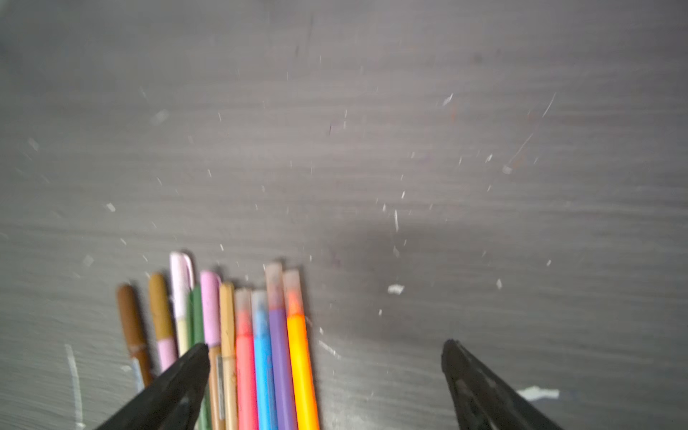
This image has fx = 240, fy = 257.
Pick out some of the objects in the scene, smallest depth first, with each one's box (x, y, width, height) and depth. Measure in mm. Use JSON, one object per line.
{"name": "purple marker", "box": [265, 262, 33, 168], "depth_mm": 179}
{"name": "orange marker", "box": [283, 270, 36, 160], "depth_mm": 181}
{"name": "pink marker", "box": [235, 288, 24, 142], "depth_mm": 182}
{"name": "blue marker", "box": [251, 291, 27, 139], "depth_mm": 185}
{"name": "green pencil", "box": [187, 285, 24, 145], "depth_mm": 206}
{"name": "beige pen", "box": [219, 282, 19, 148], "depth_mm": 212}
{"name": "brown capped pen", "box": [149, 273, 29, 100], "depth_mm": 215}
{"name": "pink capped pen", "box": [200, 271, 25, 158], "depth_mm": 216}
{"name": "brown capped pen", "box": [117, 284, 36, 107], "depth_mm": 217}

